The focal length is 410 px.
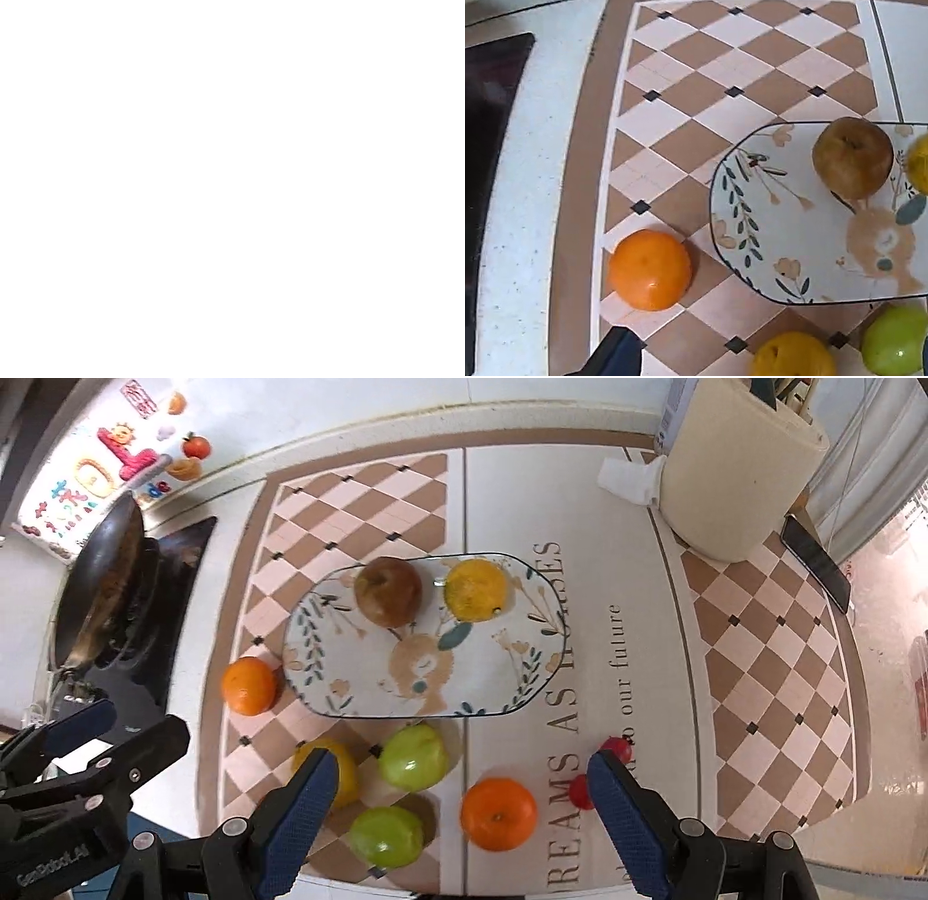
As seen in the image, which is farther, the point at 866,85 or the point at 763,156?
the point at 866,85

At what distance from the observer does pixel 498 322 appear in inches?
13.76

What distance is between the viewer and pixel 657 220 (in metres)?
0.37

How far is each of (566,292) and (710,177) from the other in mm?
168

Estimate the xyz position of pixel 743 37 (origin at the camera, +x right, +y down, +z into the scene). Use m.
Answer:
(0.047, -0.168, 0.436)

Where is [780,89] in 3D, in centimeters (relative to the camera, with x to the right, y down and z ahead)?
(8.2, -10.1, 40.2)

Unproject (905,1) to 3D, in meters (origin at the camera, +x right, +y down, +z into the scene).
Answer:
(0.253, -0.247, 0.439)

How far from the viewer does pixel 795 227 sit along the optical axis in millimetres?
338

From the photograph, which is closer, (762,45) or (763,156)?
(763,156)

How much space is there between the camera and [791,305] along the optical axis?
32.0cm

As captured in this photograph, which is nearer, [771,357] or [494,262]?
[771,357]

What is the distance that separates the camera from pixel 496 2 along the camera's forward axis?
1.632 feet

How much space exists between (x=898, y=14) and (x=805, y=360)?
16.38 inches

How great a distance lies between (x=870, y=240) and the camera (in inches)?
12.76

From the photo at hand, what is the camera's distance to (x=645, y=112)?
0.41 metres

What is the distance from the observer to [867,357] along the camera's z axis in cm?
26.8

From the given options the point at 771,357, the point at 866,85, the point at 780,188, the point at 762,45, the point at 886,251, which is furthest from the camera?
the point at 762,45

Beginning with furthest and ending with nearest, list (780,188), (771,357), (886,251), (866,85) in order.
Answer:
(866,85) → (780,188) → (886,251) → (771,357)

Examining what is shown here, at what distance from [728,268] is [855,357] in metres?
0.13

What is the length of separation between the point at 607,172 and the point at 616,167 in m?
0.01

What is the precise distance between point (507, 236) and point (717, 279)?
0.706 ft

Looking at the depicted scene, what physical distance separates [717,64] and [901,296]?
29.3 centimetres

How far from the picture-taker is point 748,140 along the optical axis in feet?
1.16
